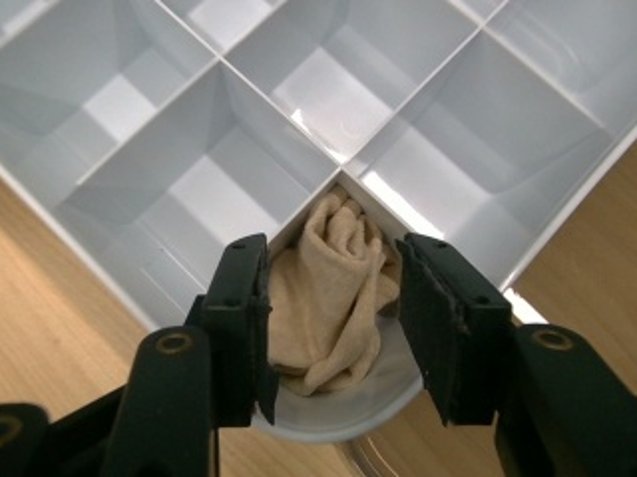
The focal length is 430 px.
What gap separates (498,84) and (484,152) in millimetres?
40

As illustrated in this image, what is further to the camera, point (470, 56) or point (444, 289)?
point (470, 56)

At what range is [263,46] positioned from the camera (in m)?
0.178

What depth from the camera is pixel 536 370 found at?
0.059 m

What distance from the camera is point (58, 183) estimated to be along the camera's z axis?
0.554ft

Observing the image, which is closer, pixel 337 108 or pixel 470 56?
pixel 470 56

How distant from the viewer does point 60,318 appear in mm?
193

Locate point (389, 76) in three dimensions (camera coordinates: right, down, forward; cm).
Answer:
(3.5, -8.2, 21.9)

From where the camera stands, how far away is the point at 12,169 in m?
0.130

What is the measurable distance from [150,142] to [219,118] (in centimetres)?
3.9

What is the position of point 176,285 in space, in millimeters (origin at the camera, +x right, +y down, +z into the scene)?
(-64, 21, 192)

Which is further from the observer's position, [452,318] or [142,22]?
[142,22]

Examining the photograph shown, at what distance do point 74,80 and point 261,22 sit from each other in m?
0.094

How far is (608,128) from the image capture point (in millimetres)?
161

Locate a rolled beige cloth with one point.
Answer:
(329, 289)

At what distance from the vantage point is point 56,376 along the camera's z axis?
0.618ft

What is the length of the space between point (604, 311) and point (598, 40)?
0.428 ft

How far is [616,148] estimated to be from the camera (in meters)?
0.140
